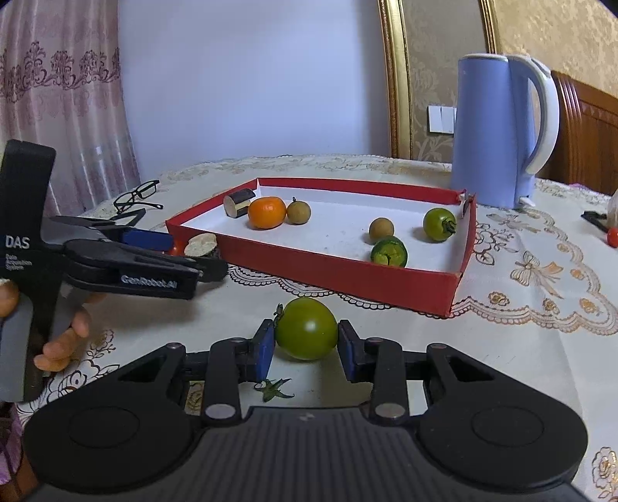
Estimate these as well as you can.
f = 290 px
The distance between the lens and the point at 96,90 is 92.9 centimetres.
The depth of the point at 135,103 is 109.3 centimetres.
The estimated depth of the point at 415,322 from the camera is 18.3 centimetres.
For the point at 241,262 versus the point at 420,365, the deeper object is the point at 241,262.
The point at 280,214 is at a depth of 33.2 centimetres.
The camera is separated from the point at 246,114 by 102.3 centimetres.
